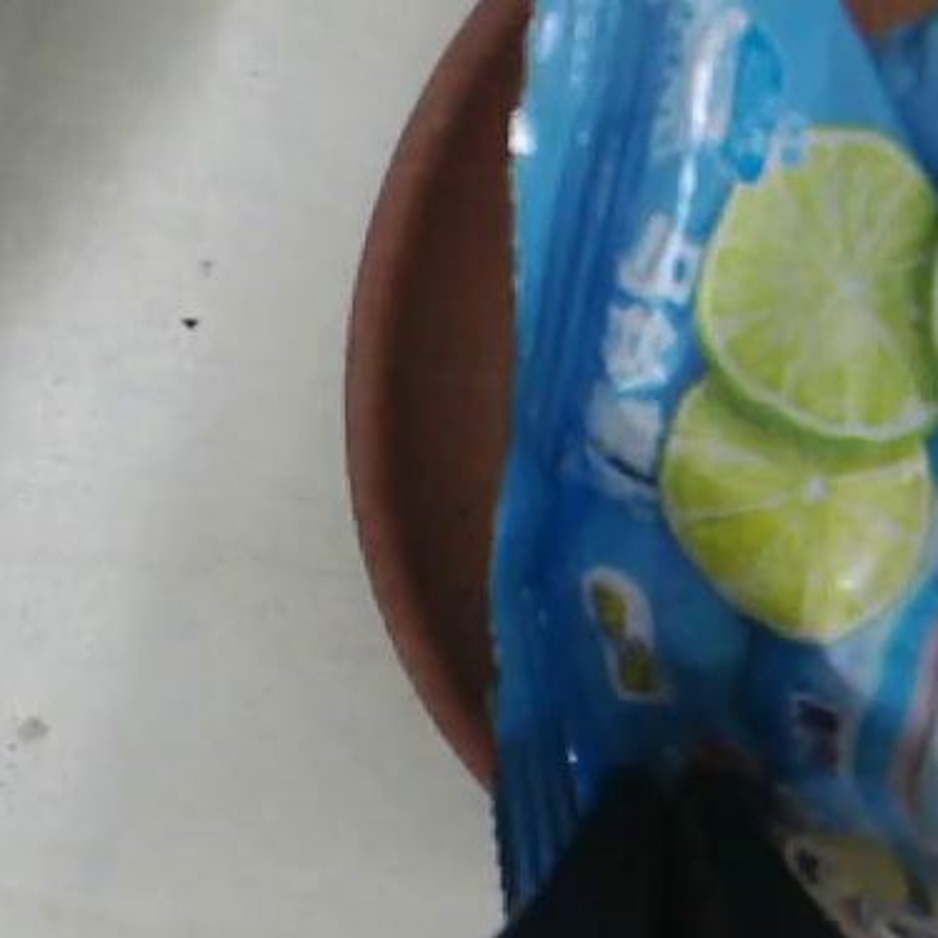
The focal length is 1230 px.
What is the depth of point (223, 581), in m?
0.157
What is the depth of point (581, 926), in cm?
8.6
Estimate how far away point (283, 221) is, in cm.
14.6
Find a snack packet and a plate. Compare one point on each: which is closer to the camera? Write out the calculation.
Snack packet: at (839, 376), depth ≈ 9.9 cm
Plate: at (426, 451), depth ≈ 14.6 cm
Compare the depths: 9.9 < 14.6
Closer to the camera: snack packet
